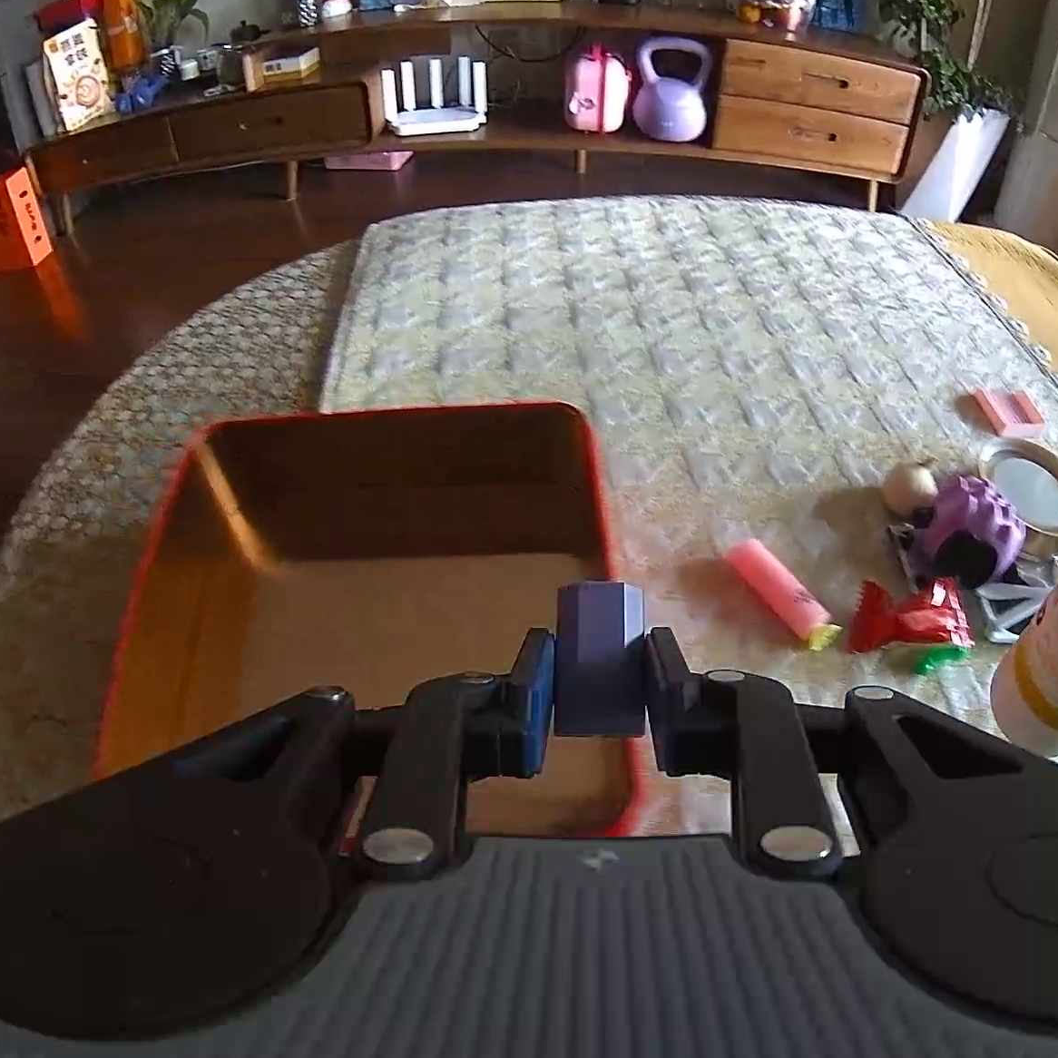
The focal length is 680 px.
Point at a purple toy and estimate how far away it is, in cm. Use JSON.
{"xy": [969, 525], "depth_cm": 28.3}
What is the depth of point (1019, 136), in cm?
145.1
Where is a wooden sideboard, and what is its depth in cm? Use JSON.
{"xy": [815, 106], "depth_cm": 139.6}
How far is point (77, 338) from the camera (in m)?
1.230
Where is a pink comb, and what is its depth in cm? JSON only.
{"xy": [1007, 412], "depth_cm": 39.7}
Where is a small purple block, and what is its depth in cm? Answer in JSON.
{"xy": [599, 660], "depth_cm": 14.5}
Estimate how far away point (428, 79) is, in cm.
149.7
